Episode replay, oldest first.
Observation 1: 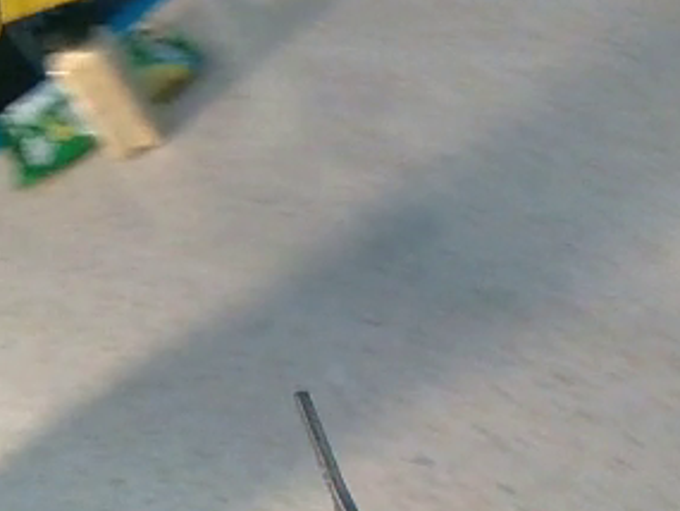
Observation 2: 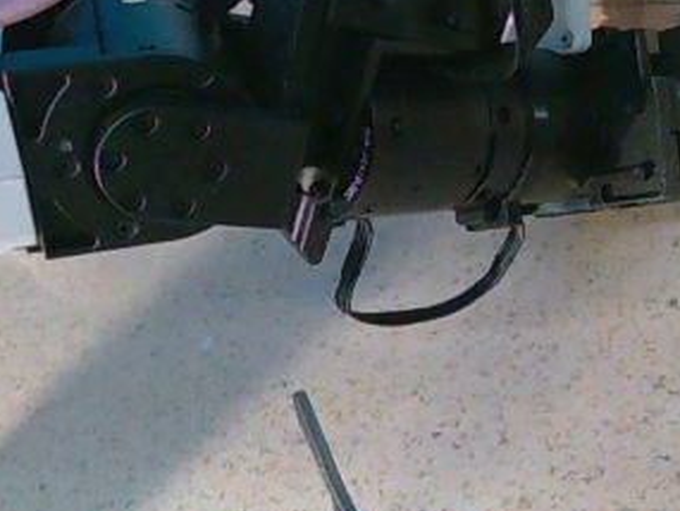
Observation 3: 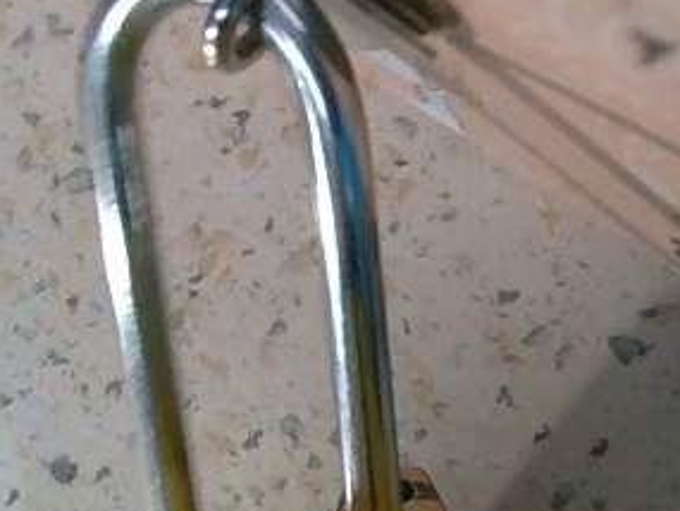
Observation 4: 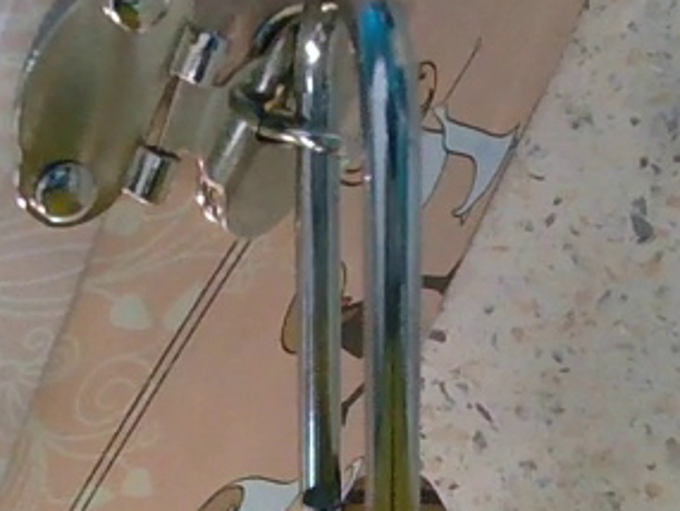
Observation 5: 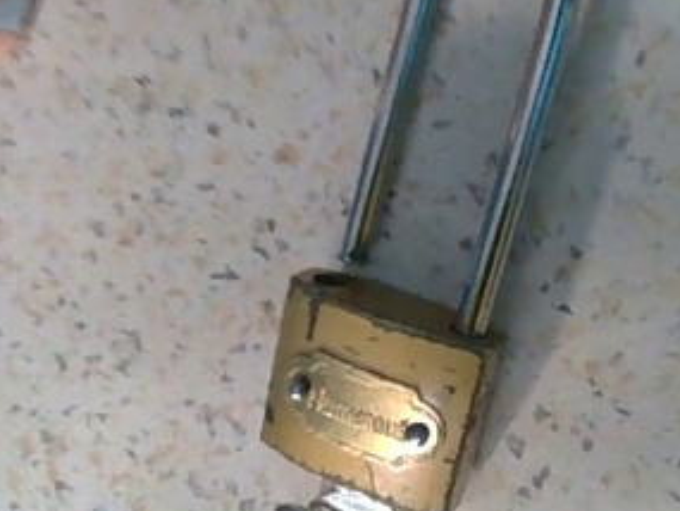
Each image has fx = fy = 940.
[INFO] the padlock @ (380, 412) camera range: 12 centimetres
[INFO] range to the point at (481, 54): 12 centimetres
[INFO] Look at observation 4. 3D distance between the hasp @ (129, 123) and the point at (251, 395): 5 centimetres
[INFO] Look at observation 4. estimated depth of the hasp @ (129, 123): 7 centimetres
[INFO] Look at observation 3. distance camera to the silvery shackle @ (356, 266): 7 centimetres
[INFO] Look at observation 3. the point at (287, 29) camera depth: 6 centimetres
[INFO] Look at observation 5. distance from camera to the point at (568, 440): 12 centimetres
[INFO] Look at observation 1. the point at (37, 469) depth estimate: 48 centimetres
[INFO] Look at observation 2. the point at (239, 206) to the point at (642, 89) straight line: 15 centimetres
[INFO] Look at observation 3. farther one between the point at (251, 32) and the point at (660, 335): the point at (660, 335)
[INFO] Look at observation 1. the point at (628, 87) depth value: 51 centimetres
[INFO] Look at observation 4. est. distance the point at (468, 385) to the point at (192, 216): 6 centimetres
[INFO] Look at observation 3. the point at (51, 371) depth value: 12 centimetres
